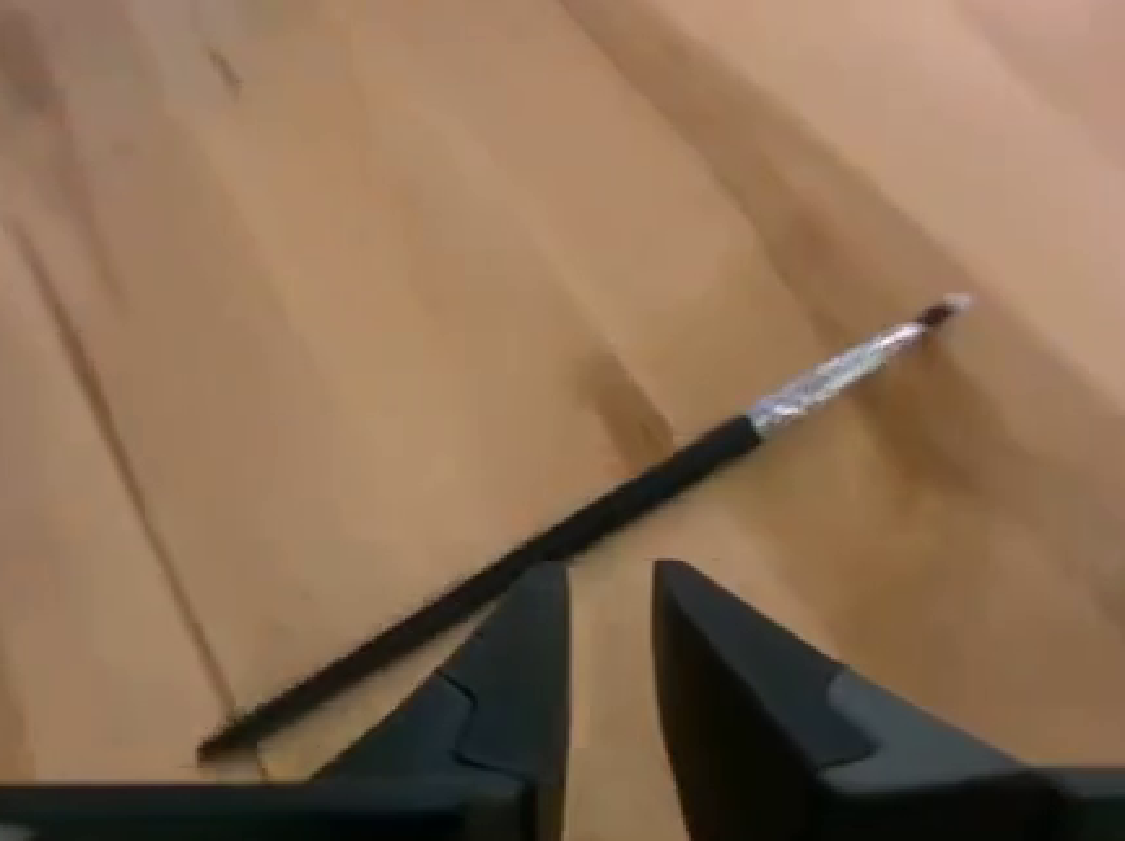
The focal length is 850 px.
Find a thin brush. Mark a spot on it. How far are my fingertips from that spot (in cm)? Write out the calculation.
Where the fingertips would meet: pixel (626, 603), depth ≈ 10.9 cm
Thin brush: pixel (572, 533), depth ≈ 13.8 cm
Ahead = object depth - fingertip depth = 13.8 - 10.9 = 2.9 cm
Right of the fingertips ≈ -0.6 cm
Down from the fingertips ≈ -0.6 cm
Straight-line distance = sqrt(ahead^2 + right^2 + down^2) = sqrt(2.9^2 + (-0.6)^2 + (-0.6)^2) = 3.0 cm
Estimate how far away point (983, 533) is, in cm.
12.8
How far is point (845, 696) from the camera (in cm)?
7.0
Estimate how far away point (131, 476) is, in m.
0.156
